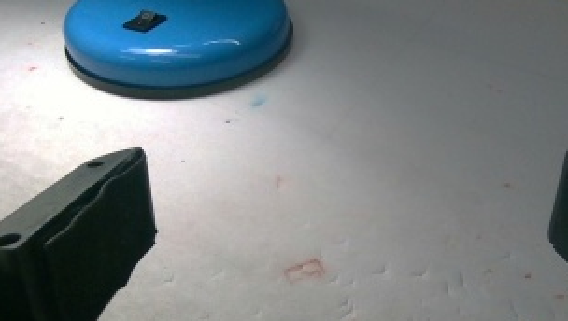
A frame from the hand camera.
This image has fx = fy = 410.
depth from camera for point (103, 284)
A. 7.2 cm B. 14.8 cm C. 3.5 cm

A. 7.2 cm

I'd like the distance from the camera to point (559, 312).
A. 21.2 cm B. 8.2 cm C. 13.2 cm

C. 13.2 cm

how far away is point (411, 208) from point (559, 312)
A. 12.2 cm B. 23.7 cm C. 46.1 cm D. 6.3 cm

D. 6.3 cm

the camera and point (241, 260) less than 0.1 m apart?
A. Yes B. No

B. No

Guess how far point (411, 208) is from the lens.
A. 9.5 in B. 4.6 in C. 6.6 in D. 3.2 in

C. 6.6 in

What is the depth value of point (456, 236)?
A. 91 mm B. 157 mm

B. 157 mm

